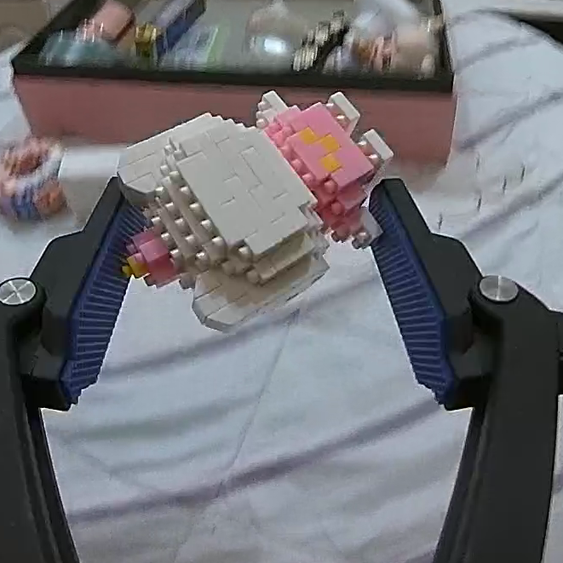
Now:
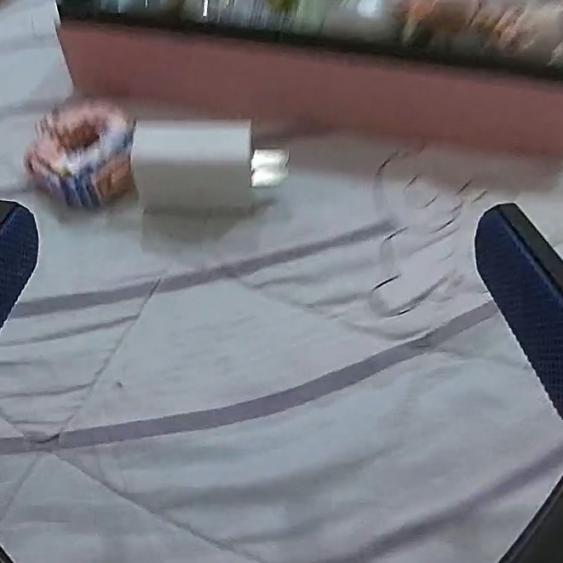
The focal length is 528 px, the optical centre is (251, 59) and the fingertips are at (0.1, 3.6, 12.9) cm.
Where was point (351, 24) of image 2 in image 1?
[258, 60]
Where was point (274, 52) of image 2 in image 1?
[193, 89]
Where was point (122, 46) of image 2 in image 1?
[66, 94]
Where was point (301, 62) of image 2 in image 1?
[213, 95]
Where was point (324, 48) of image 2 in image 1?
[231, 83]
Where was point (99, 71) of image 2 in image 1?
[50, 116]
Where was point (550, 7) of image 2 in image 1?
[423, 28]
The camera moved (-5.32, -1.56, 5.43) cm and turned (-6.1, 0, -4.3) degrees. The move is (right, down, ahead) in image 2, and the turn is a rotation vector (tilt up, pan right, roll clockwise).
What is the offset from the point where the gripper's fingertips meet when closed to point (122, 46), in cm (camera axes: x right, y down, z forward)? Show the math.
In image 1: (66, 94)
Lens distortion: too large to triangulate
Depth by eye ≈ 26.6 cm
Right of the camera ≈ -6.7 cm
Down from the camera ≈ -0.7 cm
Offset = (right, down, depth) - fingertips = (-6.7, -0.7, 26.6) - (0.1, 3.6, 12.9) = (-6.8, -4.3, 13.7) cm
Between the fingers? no
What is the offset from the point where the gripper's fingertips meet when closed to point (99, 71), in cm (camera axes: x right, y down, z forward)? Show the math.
In image 1: (50, 116)
Lens distortion: too large to triangulate
Depth by eye ≈ 28.2 cm
Right of the camera ≈ -8.4 cm
Down from the camera ≈ 0.6 cm
Offset = (right, down, depth) - fingertips = (-8.4, 0.6, 28.2) - (0.1, 3.6, 12.9) = (-8.5, -3.0, 15.3) cm
Between the fingers? no
